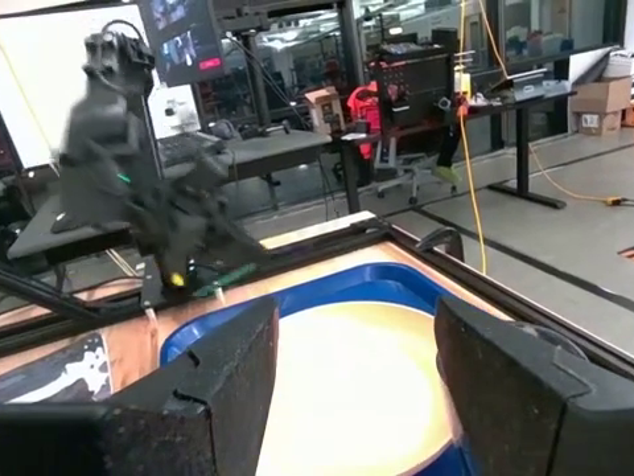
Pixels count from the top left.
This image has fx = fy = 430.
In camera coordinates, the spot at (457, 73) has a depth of 238 centimetres.
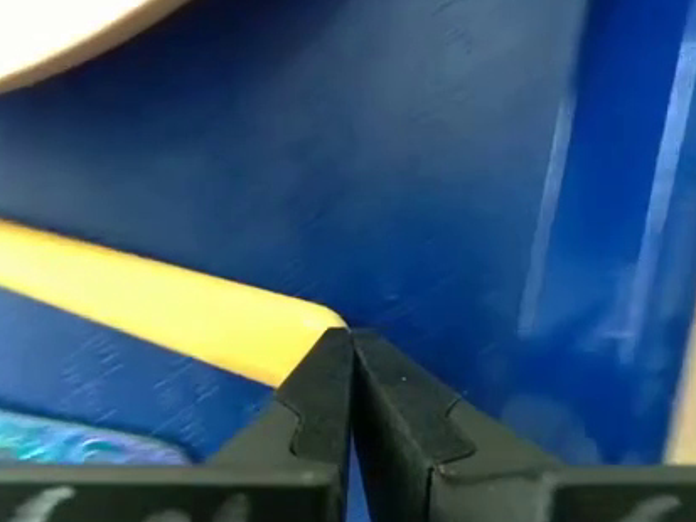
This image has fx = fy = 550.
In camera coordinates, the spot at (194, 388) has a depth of 13 centimetres.
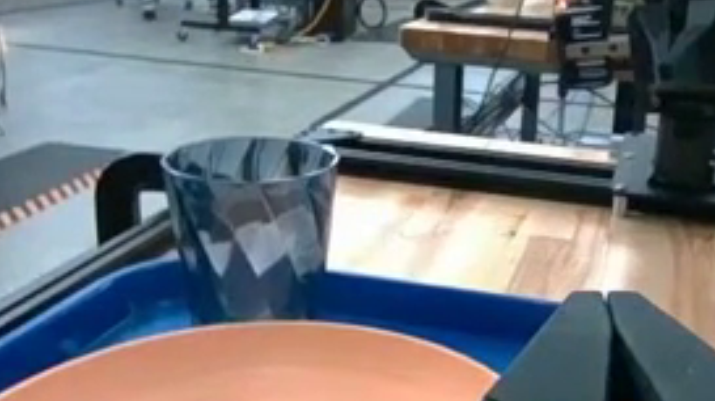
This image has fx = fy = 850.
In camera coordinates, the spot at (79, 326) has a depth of 48 centimetres.
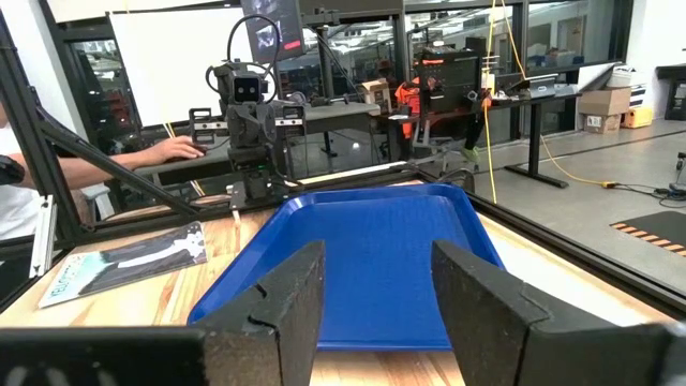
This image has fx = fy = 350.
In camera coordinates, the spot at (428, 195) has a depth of 66 centimetres.
